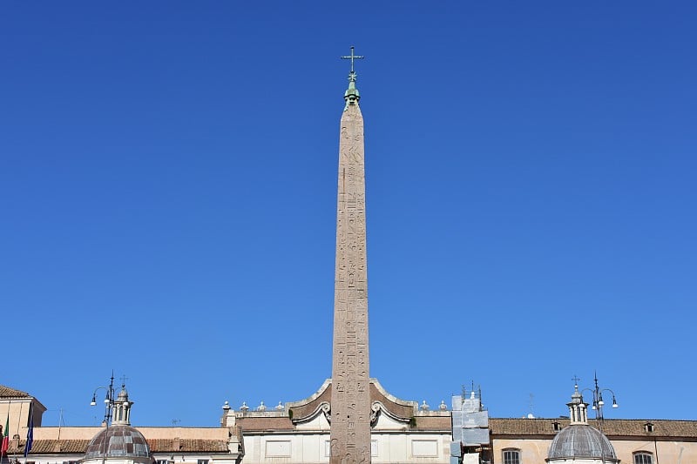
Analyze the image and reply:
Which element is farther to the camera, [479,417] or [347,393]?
[479,417]

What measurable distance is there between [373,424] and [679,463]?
1472 cm

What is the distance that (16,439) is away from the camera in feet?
163

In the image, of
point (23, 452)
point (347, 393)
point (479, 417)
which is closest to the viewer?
point (347, 393)

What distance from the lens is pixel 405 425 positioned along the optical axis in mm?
50188

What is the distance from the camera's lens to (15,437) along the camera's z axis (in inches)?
1960

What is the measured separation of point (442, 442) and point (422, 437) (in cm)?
96

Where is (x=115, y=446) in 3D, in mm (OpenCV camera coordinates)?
(-10040, 9233, 46531)

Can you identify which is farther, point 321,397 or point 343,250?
point 321,397

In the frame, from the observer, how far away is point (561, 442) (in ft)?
156

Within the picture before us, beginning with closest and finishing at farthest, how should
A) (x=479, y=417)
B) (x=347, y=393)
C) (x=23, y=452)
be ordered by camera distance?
(x=347, y=393) → (x=479, y=417) → (x=23, y=452)

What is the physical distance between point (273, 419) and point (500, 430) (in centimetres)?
1091

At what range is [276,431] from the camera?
50156 millimetres

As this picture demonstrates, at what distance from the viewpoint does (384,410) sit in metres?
50.2

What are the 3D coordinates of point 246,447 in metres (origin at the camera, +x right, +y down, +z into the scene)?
(-4.70, 10.01, 50.03)

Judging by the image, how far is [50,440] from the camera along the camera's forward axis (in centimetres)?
5009

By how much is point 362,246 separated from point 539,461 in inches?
1270

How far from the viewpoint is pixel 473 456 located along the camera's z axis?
50188 mm

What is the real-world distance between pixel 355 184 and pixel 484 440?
1291 cm

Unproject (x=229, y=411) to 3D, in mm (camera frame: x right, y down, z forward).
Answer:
(-5750, 8677, 52219)

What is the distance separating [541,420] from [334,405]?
33510 mm

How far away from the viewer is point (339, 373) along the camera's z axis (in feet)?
69.7

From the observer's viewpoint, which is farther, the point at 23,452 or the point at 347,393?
the point at 23,452
